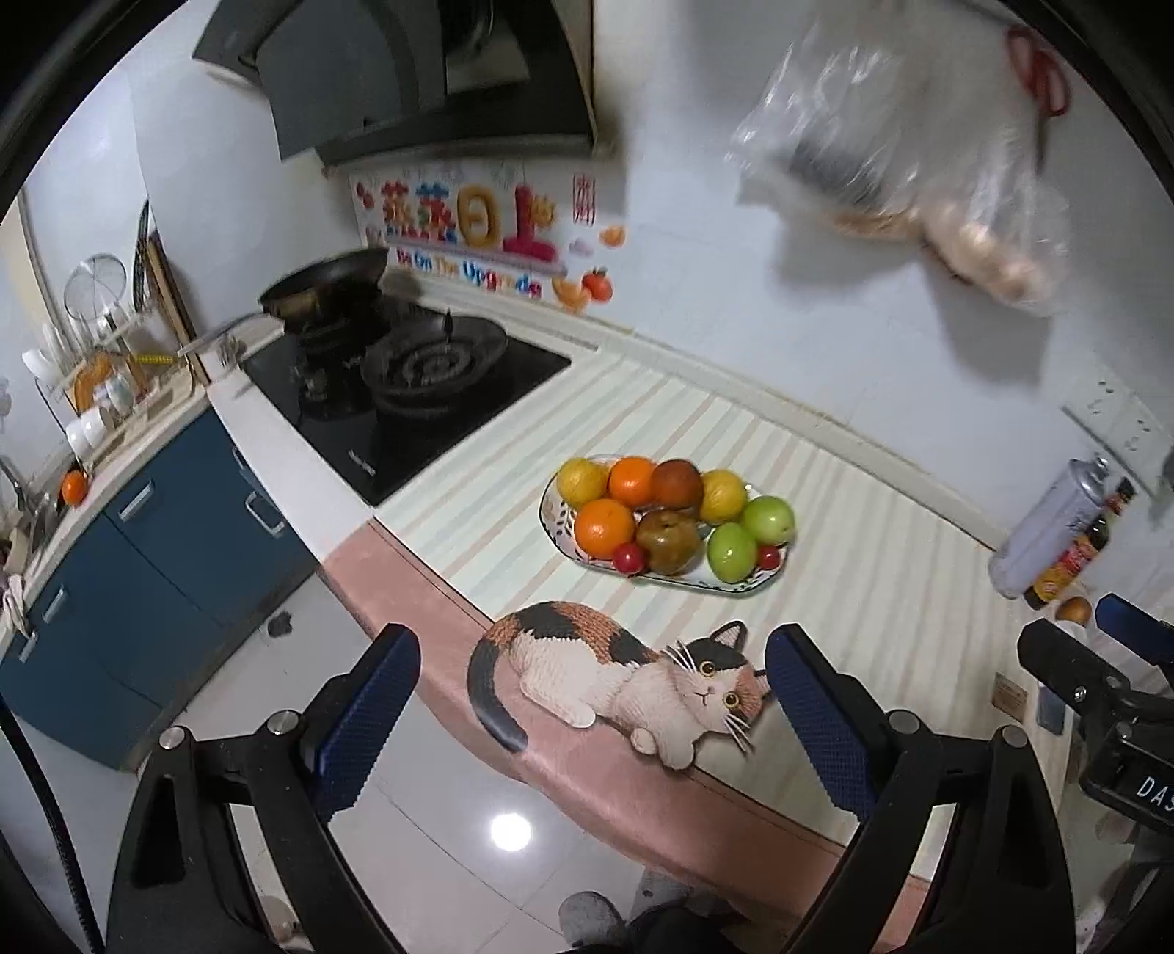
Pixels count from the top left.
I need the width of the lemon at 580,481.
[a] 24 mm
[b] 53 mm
[b]
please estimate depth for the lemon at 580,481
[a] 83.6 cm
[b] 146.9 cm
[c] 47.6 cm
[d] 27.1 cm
[c]
